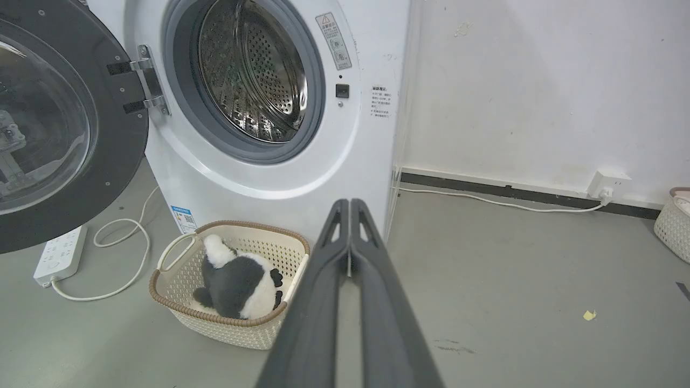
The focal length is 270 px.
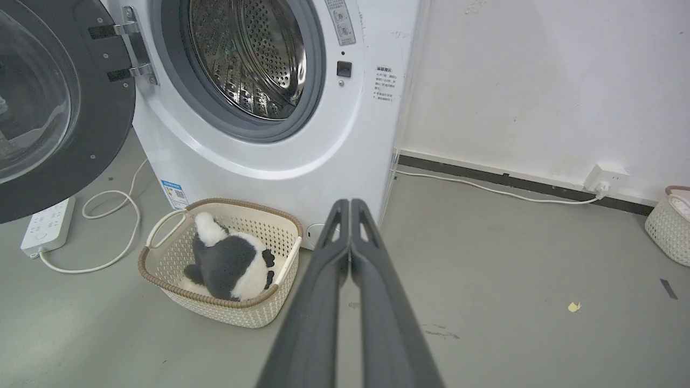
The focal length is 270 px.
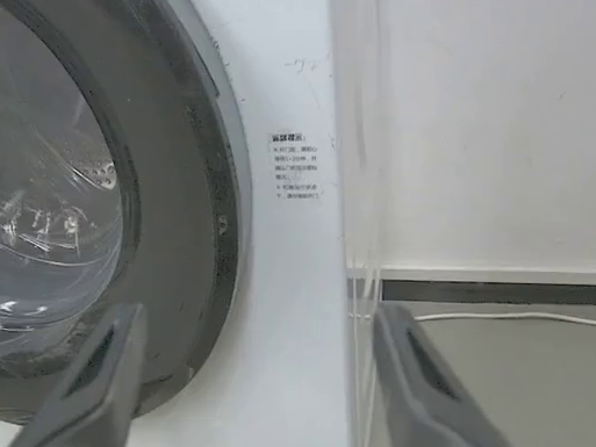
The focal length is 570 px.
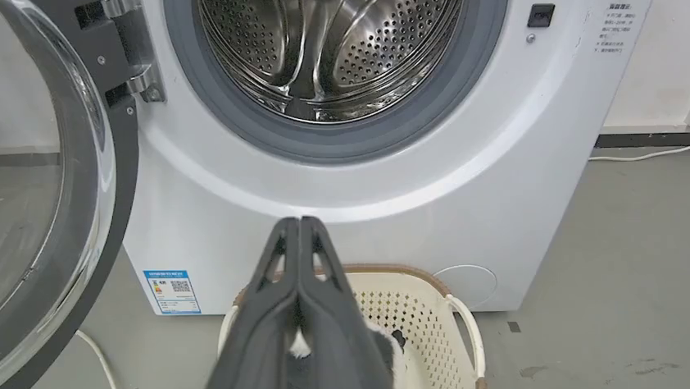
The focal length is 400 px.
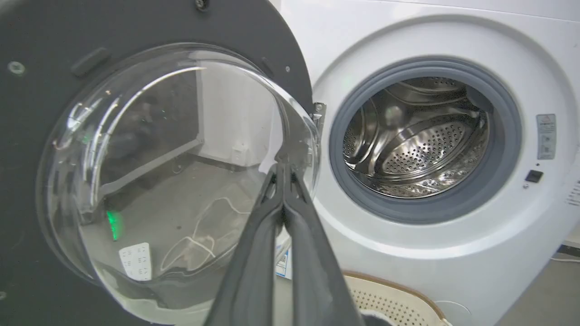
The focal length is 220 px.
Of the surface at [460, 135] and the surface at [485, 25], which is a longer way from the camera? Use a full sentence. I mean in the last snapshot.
Between the surface at [485, 25] and the surface at [460, 135], the one that lies farther from the camera is the surface at [460, 135].
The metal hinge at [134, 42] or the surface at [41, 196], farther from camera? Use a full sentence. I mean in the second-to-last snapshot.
Between the metal hinge at [134, 42] and the surface at [41, 196], the object deeper in the scene is the metal hinge at [134, 42].
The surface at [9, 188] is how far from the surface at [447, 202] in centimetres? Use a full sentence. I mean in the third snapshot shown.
The real-world distance between the surface at [447, 202] and the surface at [9, 188] is approximately 66.9 cm.
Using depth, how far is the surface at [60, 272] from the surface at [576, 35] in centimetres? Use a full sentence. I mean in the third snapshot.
From the surface at [60, 272] to the surface at [576, 35] it is 72.2 cm.
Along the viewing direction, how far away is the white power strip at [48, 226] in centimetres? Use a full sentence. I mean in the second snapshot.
The white power strip at [48, 226] sits 71.5 cm from the camera.
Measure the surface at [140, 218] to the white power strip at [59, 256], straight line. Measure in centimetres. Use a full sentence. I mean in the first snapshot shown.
The estimated distance from the white power strip at [59, 256] to the surface at [140, 218] is 23.4 cm.
